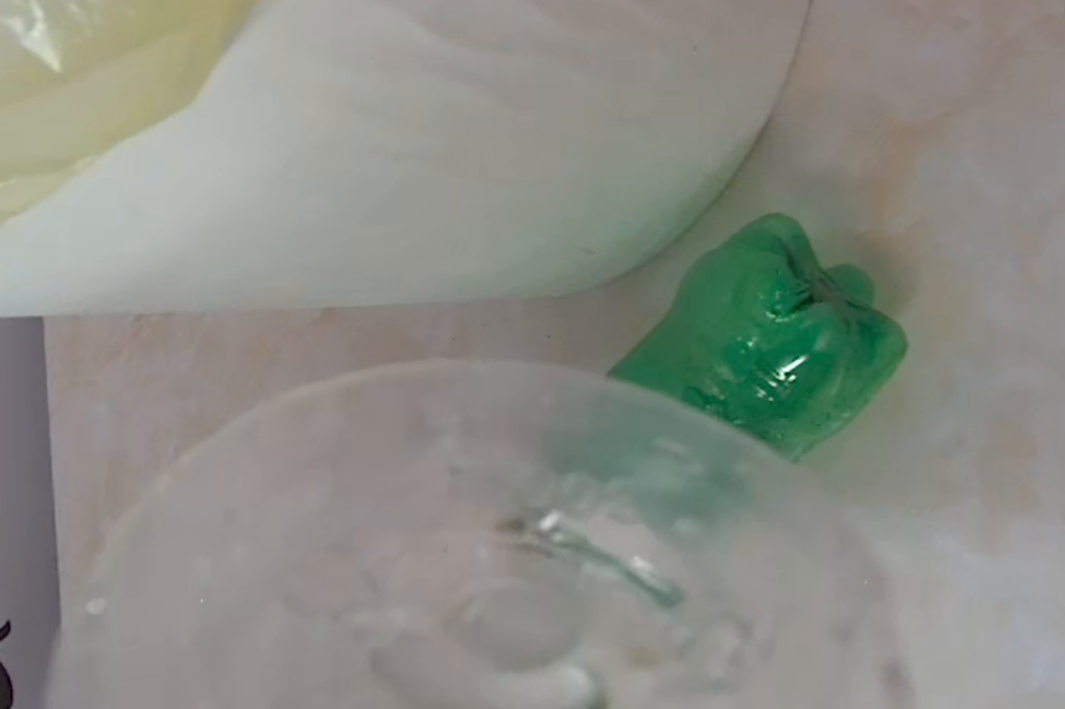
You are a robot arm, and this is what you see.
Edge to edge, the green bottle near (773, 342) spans 6.0 cm.
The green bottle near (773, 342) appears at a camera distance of 27.2 cm.
